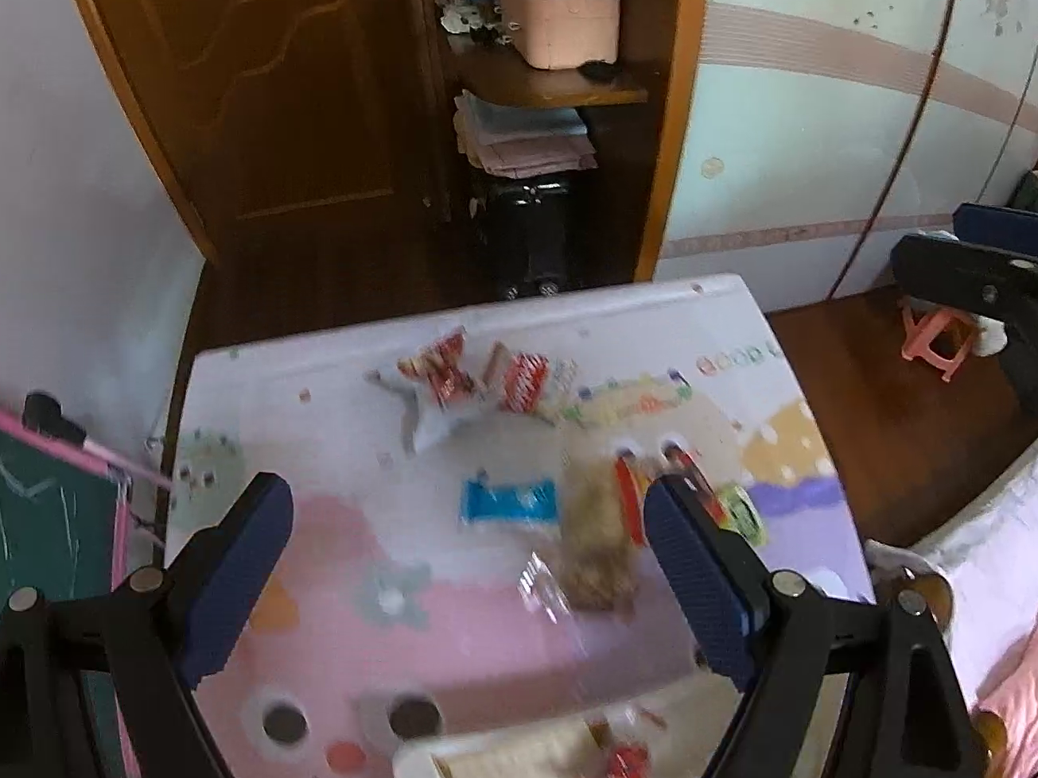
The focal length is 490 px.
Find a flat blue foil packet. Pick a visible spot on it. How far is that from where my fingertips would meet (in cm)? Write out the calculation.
Where the fingertips would meet: pixel (461, 477), depth ~ 13.1 cm
Flat blue foil packet: pixel (510, 500), depth ~ 38.2 cm
Ahead = object depth - fingertip depth = 38.2 - 13.1 = 25.1 cm
Right of the fingertips ~ 3.9 cm
Down from the fingertips ~ 8.7 cm
Straight-line distance = sqrt(ahead**2 + right**2 + down**2) = sqrt(25.1**2 + 3.9**2 + 8.7**2) = 26.8 cm
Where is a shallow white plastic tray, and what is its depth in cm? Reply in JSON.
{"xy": [422, 768], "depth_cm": 24.4}
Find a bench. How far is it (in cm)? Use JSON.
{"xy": [323, 613], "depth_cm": 35.3}
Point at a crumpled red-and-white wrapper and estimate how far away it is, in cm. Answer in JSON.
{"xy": [438, 371], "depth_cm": 40.6}
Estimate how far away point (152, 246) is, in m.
1.201
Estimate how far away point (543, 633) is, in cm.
33.1
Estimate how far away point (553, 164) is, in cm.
102.8
